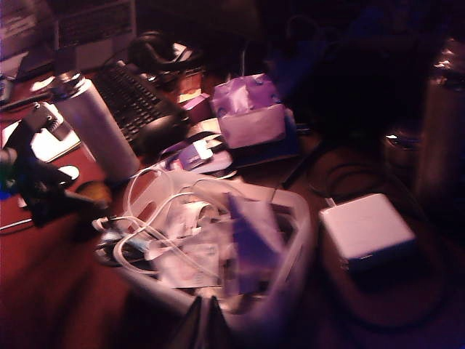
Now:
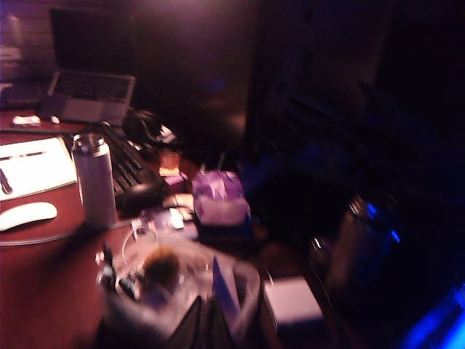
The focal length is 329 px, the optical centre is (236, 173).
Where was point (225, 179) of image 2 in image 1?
[250, 85]
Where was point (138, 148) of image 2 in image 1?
[152, 78]
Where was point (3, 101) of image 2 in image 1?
[22, 71]
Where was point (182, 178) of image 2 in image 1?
[204, 99]
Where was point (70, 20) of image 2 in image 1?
out of view
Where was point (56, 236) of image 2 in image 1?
hidden
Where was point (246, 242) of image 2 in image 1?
[293, 158]
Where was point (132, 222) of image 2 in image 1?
[156, 165]
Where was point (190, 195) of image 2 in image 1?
[218, 117]
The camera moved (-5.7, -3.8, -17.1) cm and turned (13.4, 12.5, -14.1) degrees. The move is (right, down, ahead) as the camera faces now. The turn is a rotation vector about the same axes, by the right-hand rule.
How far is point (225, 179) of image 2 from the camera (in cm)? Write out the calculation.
Same point in image 1: (250, 85)
Lens distortion: small
Corrected for the turn = (250, 85) rotated by (-13.4, -12.5, 14.1) degrees = (190, 160)
Shift in x = 190 - 225 = -35 px
Pixels from centre = 190 - 236 = -46 px
Depth = (focal length * move right - pixels from centre * move ahead) / shift = (329 * (-5.7) - (-46) * (-17.1)) / (-35) = (-1875.3 - 786.6) / (-35) = -2661.9 / (-35) = 76.1 cm
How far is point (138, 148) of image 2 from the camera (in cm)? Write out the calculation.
Same point in image 1: (152, 78)
Lens distortion: small
Corrected for the turn = (152, 78) rotated by (-13.4, -12.5, 14.1) degrees = (94, 126)
Shift in x = 94 - 138 = -44 px
Pixels from centre = 94 - 236 = -142 px
Depth = (focal length * move right - pixels from centre * move ahead) / shift = (329 * (-5.7) - (-142) * (-17.1)) / (-44) = (-1875.3 - 2428.2) / (-44) = -4303.5 / (-44) = 97.8 cm
